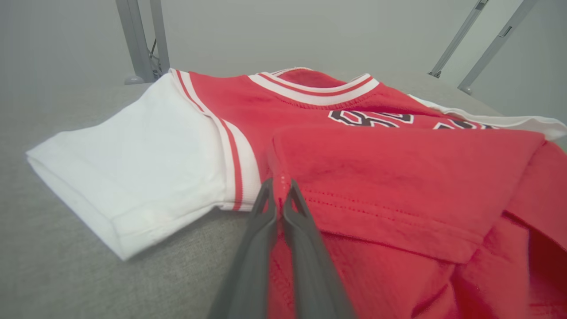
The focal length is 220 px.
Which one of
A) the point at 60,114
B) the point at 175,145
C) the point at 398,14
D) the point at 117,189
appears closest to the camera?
the point at 117,189

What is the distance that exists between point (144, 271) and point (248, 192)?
0.194 feet

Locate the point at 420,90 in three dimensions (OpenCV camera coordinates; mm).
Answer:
(242, -141, 383)

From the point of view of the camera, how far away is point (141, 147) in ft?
0.446

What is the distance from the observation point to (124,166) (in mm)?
125

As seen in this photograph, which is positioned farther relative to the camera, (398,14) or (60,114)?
(398,14)

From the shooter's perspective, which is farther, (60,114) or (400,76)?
(400,76)

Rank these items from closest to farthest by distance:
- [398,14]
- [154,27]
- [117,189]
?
[117,189] < [154,27] < [398,14]

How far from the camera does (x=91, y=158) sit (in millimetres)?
128

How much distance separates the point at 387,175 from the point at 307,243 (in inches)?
2.88

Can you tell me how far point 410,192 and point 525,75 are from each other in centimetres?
95.1

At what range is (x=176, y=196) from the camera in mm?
104

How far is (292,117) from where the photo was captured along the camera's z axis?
171 mm

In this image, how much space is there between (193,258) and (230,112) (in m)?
0.108

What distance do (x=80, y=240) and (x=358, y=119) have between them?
0.630 ft

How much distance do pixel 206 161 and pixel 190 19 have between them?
0.432m

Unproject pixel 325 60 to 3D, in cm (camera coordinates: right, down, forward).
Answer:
(11.7, -31.5, 62.8)

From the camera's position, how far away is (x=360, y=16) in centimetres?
57.3

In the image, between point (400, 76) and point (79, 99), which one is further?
point (400, 76)

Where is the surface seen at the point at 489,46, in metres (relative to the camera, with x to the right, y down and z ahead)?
(0.718, -0.431, 0.720)

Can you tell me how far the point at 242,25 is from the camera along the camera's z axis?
0.462 metres

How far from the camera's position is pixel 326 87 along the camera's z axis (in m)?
0.202

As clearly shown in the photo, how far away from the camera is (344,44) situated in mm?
618
